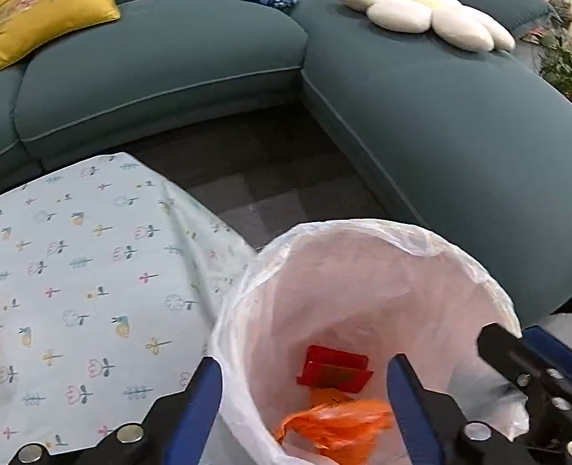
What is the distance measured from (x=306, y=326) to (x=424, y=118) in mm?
405

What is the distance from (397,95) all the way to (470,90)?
164 millimetres

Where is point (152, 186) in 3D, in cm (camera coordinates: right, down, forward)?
(-14.3, -5.1, 37.0)

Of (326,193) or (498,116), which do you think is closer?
(498,116)

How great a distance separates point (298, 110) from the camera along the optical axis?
121.5 cm

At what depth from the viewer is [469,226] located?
49.3cm

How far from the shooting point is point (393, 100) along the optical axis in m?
0.62

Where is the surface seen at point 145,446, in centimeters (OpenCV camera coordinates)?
(-3.5, 5.0, 7.1)

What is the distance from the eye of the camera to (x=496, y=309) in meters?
0.29

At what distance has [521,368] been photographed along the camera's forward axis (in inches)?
4.80

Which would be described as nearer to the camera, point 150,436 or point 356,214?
point 150,436

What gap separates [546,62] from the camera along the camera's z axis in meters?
1.23

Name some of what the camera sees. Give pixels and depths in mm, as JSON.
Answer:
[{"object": "bin", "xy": [425, 249], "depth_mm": 322}, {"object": "table", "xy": [77, 249], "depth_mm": 312}]

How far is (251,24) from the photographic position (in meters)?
0.78

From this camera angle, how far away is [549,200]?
48.3 cm

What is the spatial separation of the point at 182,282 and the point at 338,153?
2.952 feet

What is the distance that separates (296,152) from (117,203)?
810mm

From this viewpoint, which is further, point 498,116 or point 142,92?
point 142,92
